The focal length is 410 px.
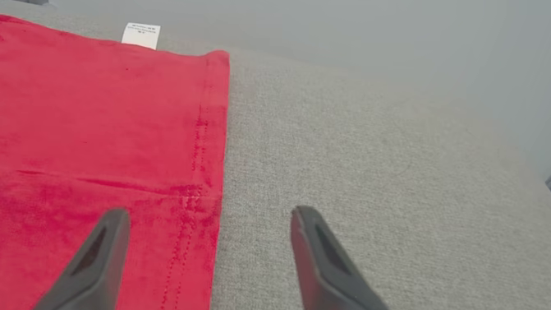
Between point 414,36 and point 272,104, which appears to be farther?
point 414,36

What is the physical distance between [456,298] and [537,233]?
0.343 feet

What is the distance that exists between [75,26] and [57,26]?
15 mm

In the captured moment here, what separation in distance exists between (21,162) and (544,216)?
324mm

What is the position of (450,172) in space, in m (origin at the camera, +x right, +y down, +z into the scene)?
(0.117, 0.012, 0.299)

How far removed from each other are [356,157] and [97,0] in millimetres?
514

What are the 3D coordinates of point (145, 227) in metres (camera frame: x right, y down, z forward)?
(-0.057, 0.032, 0.169)

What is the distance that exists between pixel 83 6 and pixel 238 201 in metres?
0.544

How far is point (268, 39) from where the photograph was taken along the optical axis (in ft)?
2.117

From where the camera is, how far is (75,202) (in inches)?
6.56

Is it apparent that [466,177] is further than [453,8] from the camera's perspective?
No

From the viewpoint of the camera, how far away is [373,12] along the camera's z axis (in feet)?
2.061

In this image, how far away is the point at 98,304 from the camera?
73 millimetres

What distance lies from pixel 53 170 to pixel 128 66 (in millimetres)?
114

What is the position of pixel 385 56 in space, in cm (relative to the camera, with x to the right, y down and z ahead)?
(16.4, -15.0, 66.8)

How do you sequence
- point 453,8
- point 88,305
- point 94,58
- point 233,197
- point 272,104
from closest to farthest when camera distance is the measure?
point 88,305, point 233,197, point 94,58, point 272,104, point 453,8

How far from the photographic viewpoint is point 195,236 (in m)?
0.175

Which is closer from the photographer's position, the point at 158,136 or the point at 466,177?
the point at 158,136

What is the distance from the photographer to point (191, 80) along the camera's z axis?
0.272m

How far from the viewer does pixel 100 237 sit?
86 mm

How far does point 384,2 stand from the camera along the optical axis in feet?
2.035

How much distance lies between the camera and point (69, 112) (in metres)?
0.216

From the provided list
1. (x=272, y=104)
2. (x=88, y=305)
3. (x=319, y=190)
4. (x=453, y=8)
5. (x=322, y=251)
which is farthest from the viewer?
(x=453, y=8)
